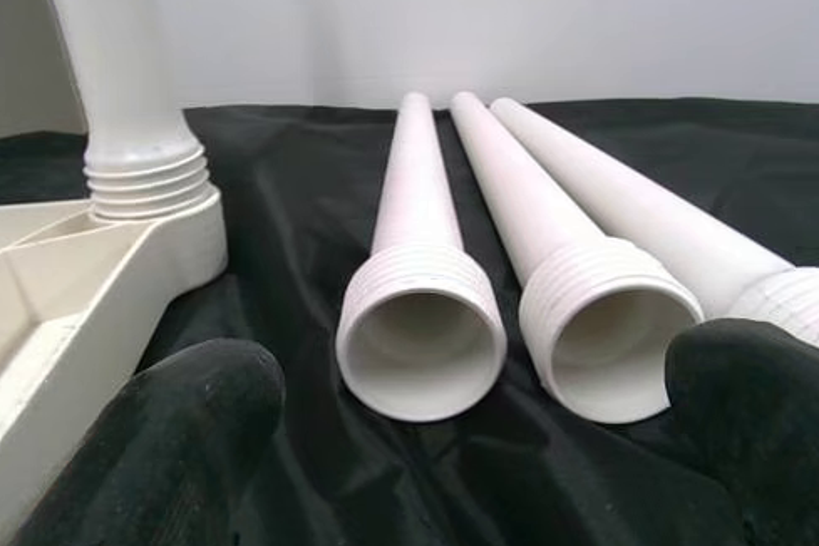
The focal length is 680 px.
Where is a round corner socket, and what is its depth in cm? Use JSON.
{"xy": [615, 287], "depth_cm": 19.4}
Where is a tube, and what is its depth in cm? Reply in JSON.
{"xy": [608, 370], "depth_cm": 22.8}
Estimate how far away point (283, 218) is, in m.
0.373
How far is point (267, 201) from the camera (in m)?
0.393
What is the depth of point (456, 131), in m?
0.552
